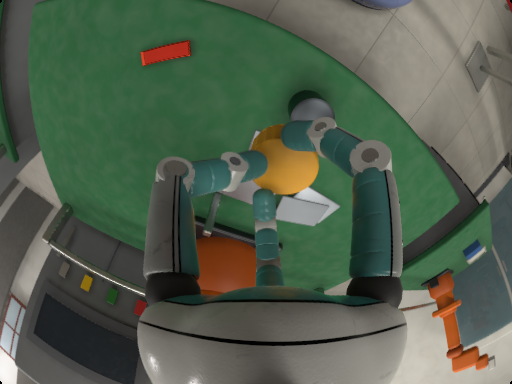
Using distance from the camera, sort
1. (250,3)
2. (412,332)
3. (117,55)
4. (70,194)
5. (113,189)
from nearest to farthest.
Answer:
1. (117,55)
2. (113,189)
3. (70,194)
4. (250,3)
5. (412,332)

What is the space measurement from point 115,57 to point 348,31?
1144 mm

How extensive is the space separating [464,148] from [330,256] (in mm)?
1960

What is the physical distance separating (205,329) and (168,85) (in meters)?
0.377

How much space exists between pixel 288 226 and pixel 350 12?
3.920ft

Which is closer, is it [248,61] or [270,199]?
[270,199]

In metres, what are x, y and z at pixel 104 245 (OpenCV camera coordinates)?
(-0.876, 0.309, 0.836)

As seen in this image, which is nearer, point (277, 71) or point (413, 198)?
point (277, 71)

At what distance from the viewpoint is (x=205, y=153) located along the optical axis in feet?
1.295

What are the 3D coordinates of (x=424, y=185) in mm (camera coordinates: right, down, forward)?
(490, -19, 406)

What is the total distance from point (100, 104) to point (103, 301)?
0.938 meters

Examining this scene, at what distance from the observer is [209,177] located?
0.088 m

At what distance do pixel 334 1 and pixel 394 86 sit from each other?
2.177 feet

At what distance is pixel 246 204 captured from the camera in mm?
496

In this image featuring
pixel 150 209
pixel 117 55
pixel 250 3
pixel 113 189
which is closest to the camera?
pixel 150 209

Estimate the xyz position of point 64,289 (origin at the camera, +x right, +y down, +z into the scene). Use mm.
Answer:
(-1006, 512, 545)

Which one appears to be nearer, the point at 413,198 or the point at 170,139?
the point at 170,139

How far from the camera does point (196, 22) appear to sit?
0.213 metres

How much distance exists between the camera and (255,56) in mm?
257

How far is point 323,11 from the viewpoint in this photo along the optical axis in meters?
0.670

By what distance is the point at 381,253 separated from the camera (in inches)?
1.80

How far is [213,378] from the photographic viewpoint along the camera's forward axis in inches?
0.78

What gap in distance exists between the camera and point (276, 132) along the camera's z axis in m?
0.125
